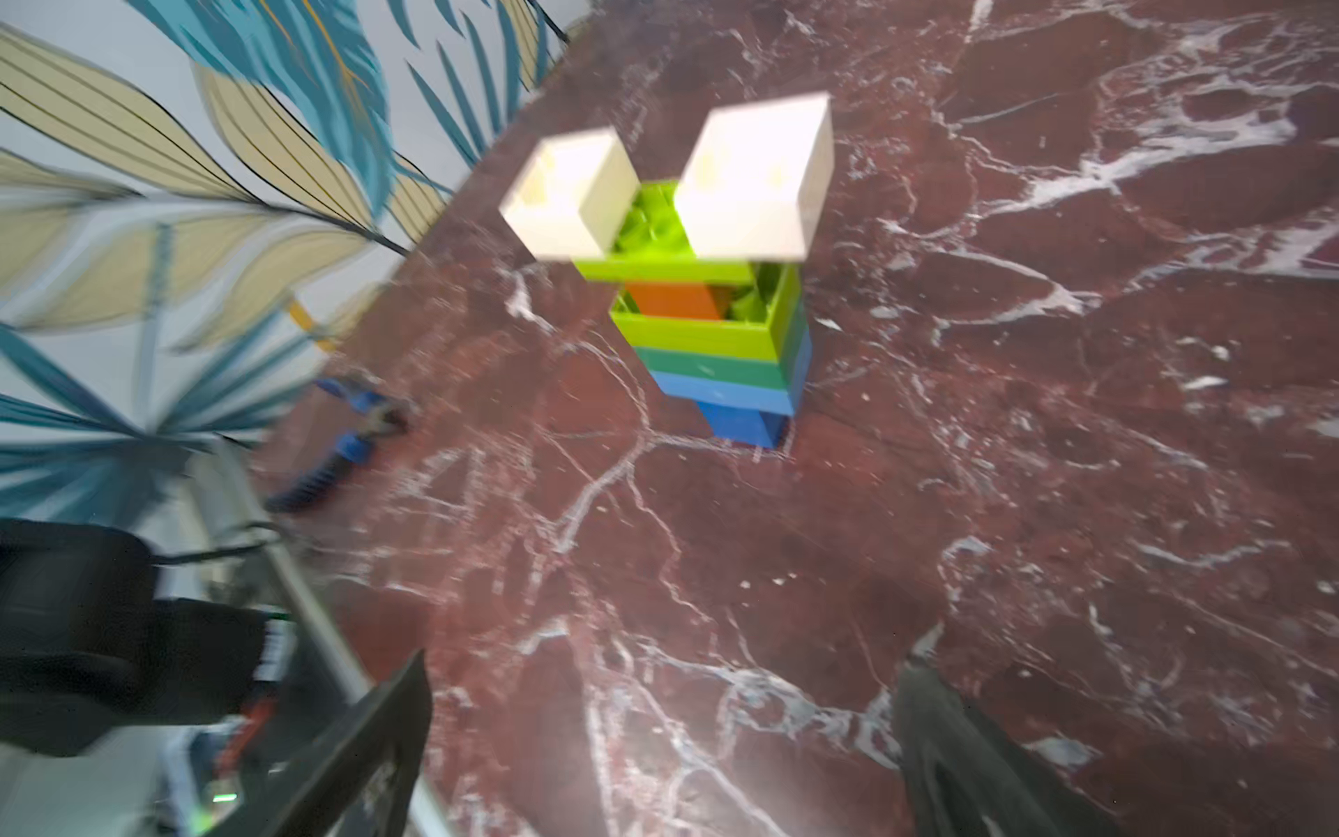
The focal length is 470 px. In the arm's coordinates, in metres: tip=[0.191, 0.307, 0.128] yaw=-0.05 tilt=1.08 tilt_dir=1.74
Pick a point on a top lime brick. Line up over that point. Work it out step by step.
Top lime brick: pixel (648, 254)
Spot straight below the gripper: (776, 709)
Offset right in the picture ≈ -0.001 m
Offset up in the picture ≈ 0.110 m
Picture right, in the arm's axes = (cos(yaw), sin(yaw)) = (cos(-0.05), sin(-0.05)) = (0.999, -0.050)
Picture up, in the arm's axes = (-sin(yaw), cos(yaw)) = (0.050, 0.999)
Move = offset right × picture right + offset up × picture up = -0.001 × (0.999, -0.050) + 0.110 × (0.050, 0.999) = (0.005, 0.110) m
Goal = tip + move = (0.191, 0.307) + (0.005, 0.110) = (0.196, 0.417) m
Length of the move = √(0.005² + 0.110²) = 0.110 m
Lined up before the move (within 0.02 m)? 0.110 ≥ 0.02, so no
